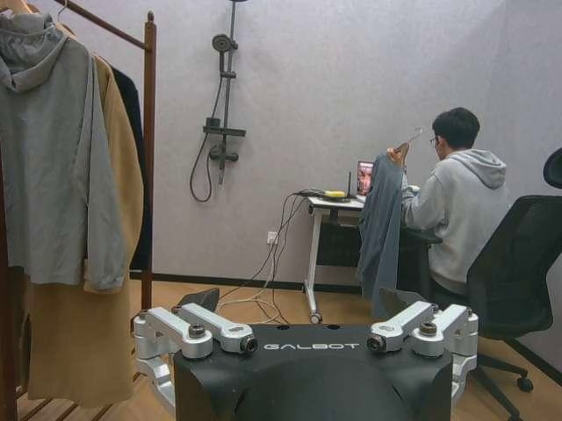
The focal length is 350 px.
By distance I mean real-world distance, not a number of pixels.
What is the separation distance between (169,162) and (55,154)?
1.502m

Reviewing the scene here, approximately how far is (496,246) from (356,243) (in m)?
1.113

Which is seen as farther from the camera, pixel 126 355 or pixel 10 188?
pixel 126 355

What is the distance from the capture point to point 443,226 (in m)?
1.534

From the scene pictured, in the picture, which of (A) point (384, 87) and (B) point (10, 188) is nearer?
(B) point (10, 188)

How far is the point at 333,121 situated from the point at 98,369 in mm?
1977

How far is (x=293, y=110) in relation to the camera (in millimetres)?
2365

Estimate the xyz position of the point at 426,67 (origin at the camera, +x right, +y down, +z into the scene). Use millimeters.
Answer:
(983, -1021, 2370)

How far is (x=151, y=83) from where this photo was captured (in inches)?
59.90

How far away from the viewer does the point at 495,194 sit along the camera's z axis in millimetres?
1501

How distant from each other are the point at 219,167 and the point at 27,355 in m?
1.530

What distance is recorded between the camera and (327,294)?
2.555 metres

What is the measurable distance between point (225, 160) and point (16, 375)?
5.460 ft

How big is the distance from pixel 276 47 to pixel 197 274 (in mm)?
1668

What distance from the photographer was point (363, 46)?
2.318m

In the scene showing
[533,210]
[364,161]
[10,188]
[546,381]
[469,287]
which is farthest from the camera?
[364,161]

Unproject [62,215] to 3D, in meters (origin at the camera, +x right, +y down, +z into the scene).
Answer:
(-0.596, -0.001, 0.924)

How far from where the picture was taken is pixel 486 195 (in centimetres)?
148.3

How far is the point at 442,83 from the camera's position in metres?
2.397

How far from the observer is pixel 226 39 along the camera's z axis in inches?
80.73

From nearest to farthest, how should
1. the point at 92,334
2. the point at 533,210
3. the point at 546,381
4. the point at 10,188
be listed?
1. the point at 10,188
2. the point at 92,334
3. the point at 533,210
4. the point at 546,381

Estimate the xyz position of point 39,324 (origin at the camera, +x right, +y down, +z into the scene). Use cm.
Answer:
(-72.9, 32.4, 102.2)

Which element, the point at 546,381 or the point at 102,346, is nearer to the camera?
the point at 102,346
